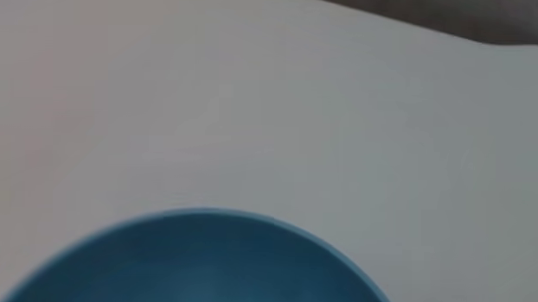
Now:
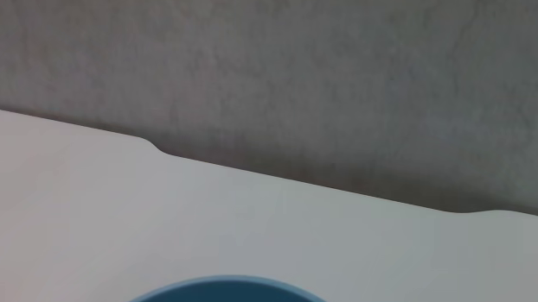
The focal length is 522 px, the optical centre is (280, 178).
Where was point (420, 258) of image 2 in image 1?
[444, 90]
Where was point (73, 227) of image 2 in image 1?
[58, 25]
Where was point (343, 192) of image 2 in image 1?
[365, 14]
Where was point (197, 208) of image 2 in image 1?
[198, 17]
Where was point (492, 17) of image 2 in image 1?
out of view
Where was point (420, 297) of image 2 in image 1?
[438, 130]
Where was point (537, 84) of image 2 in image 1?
out of view
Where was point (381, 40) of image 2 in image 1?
out of view
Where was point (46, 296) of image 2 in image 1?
[26, 95]
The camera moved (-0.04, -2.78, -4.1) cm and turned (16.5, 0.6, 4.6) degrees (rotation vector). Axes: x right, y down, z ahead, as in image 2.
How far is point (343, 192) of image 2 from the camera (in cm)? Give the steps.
Same point in image 1: (365, 14)
Lens distortion: small
Corrected for the turn = (365, 14) rotated by (-16.5, -0.6, -4.6) degrees = (349, 164)
Disparity in y = 164 - 192 = -28 px
Pixels from centre = 164 - 178 = -14 px
Depth = (focal length * move down - pixels from centre * move ahead) / disparity = (522 * (-2.78) - (-14) * (-4.1)) / (-28) = (-1451.16 - 57.4) / (-28) = -1508.56 / (-28) = 53.9 cm
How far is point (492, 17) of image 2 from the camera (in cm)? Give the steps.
Same point in image 1: out of view, so can't triangulate
Estimated depth: about 43.5 cm
